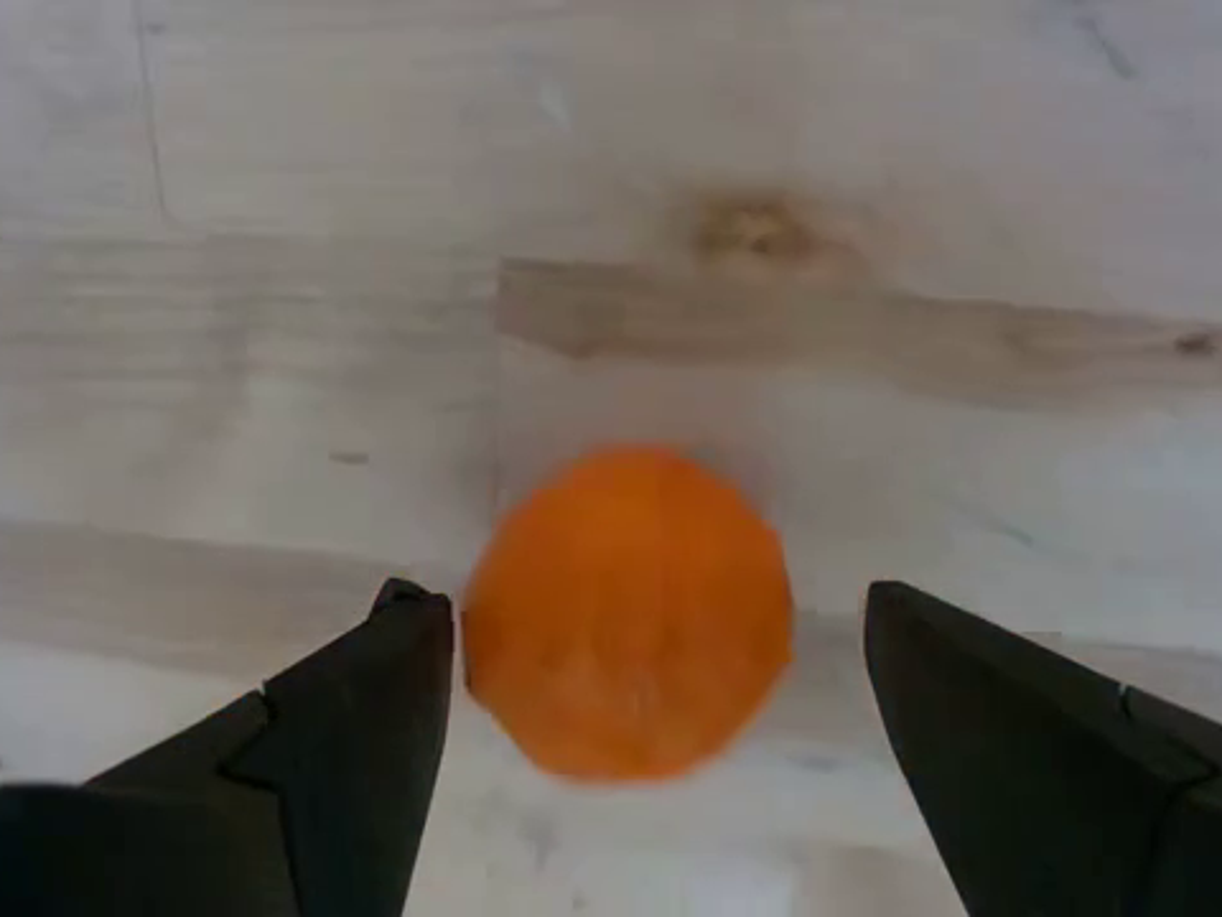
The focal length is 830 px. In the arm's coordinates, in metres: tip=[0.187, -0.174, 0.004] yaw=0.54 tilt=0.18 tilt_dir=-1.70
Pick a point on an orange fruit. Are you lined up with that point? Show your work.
Orange fruit: pixel (627, 615)
Where the gripper would land: (655, 611)
Gap right in the picture ≈ -0.004 m
Gap up in the picture ≈ 0.006 m
Picture right, in the arm's axes = (cos(yaw), sin(yaw)) = (cos(0.54), sin(0.54)) = (0.858, 0.514)
Picture up, in the arm's axes = (-sin(yaw), cos(yaw)) = (-0.514, 0.858)
Move = gap right × picture right + gap up × picture up = -0.004 × (0.858, 0.514) + 0.006 × (-0.514, 0.858) = (-0.007, 0.003) m
New position = tip + move = (0.187, -0.174) + (-0.007, 0.003) = (0.180, -0.171) m
Distance to move = √((-0.007)² + 0.003²) = 0.008 m
Lined up (within 0.02 m)? 0.008 < 0.02, so yes
